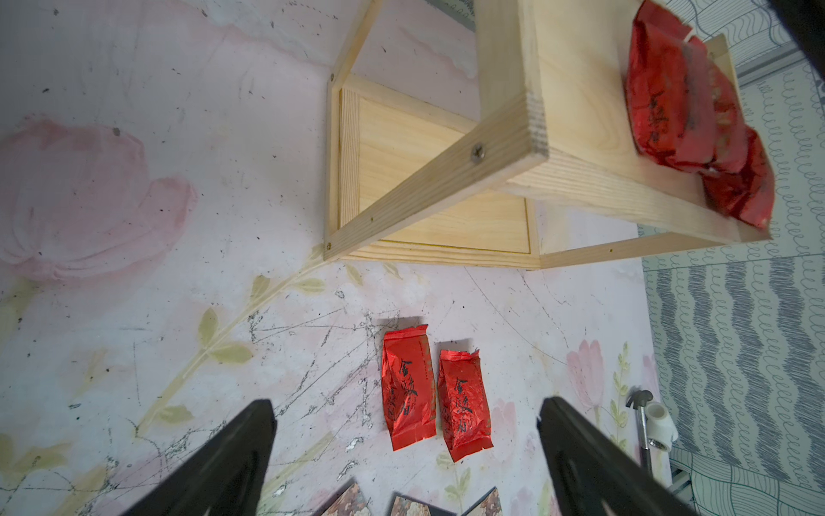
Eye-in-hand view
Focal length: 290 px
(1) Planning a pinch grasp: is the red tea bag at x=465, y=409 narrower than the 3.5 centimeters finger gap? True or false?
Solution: False
